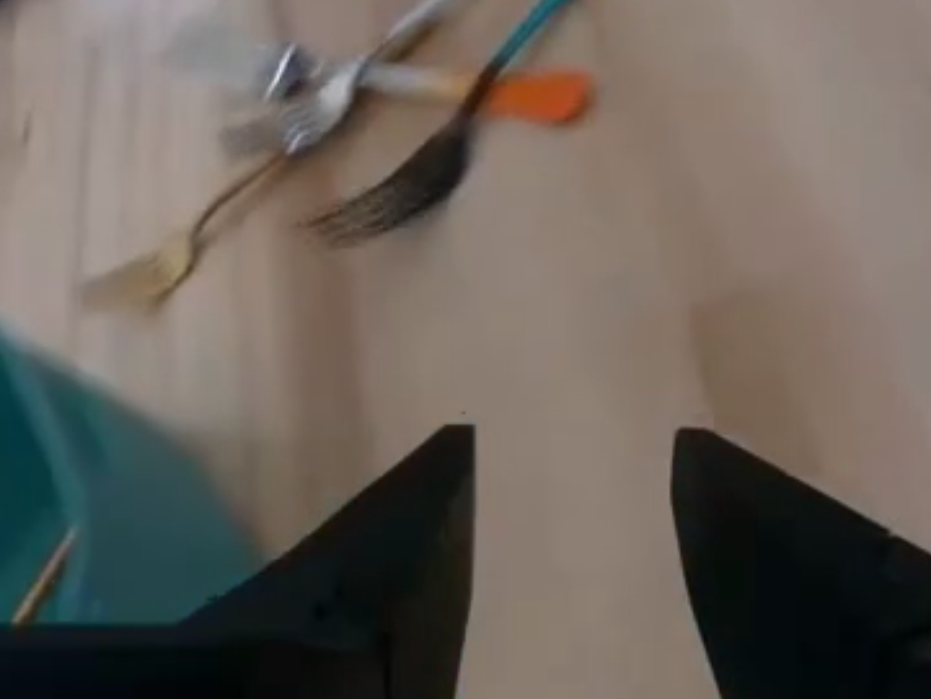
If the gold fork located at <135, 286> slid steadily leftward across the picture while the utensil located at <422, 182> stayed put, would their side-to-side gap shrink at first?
no
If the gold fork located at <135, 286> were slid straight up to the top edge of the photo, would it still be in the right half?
no
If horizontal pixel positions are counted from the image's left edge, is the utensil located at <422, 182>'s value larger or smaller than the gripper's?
smaller
